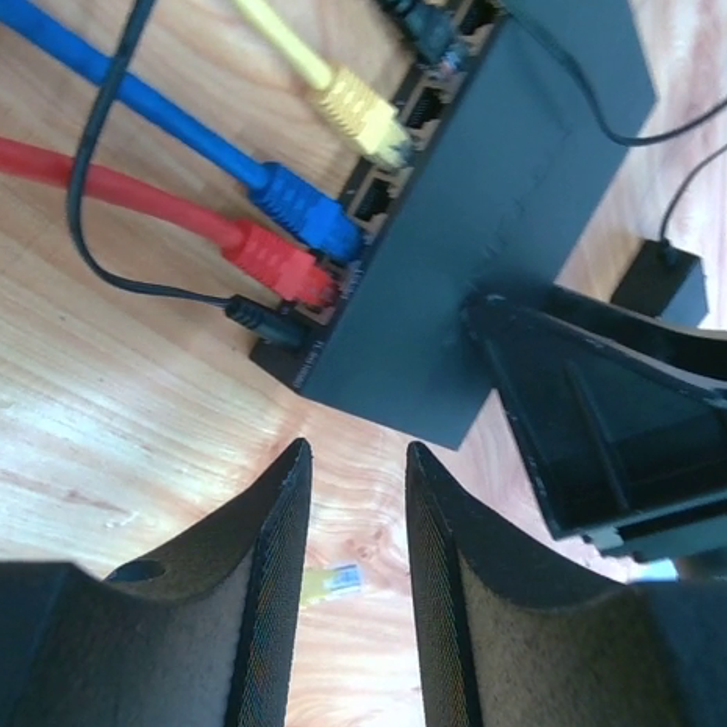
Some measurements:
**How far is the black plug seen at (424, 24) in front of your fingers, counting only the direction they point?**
Close to 0.086 meters.

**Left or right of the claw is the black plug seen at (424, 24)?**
From what I can see, right.

